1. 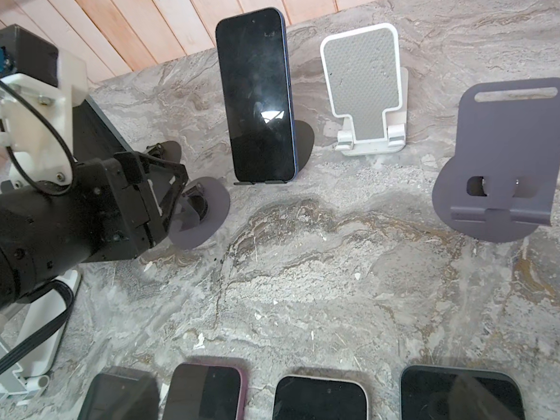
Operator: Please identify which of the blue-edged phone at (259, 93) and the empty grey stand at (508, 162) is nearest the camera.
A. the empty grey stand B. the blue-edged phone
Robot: A
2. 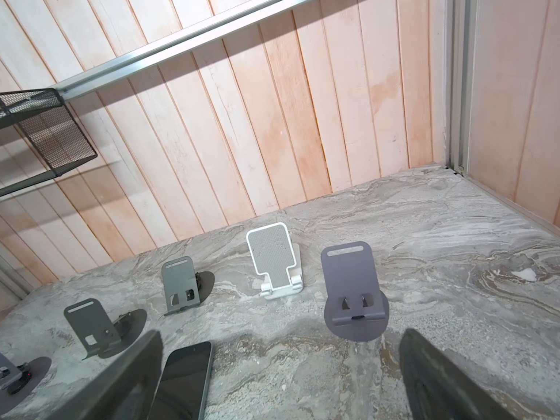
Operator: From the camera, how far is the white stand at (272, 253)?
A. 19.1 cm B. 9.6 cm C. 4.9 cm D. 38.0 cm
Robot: D
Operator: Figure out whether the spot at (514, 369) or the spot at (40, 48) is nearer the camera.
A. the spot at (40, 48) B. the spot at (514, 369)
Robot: B
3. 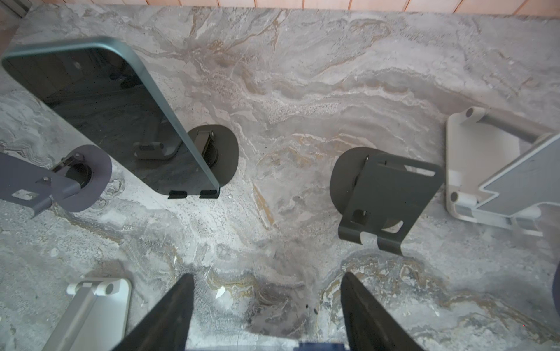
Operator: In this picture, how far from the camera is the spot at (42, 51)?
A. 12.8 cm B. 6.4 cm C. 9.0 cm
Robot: C
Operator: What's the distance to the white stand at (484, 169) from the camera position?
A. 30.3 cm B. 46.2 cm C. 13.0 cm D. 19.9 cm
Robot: D
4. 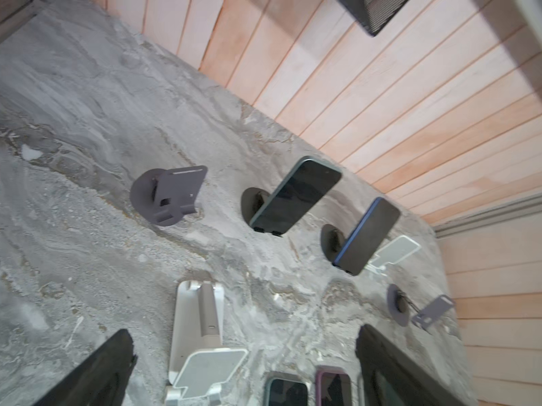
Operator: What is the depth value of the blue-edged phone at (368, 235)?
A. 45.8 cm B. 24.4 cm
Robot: A
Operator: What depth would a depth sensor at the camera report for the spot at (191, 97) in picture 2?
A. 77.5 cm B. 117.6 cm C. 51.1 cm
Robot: C
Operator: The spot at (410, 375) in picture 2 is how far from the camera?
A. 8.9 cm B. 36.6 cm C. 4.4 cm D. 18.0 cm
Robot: A
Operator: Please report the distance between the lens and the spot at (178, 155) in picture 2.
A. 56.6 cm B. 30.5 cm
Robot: A
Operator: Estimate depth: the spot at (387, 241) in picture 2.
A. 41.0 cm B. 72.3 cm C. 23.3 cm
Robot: A
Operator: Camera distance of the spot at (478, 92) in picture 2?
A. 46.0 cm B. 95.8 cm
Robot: A
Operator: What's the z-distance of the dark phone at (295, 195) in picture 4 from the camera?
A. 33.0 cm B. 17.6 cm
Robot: A
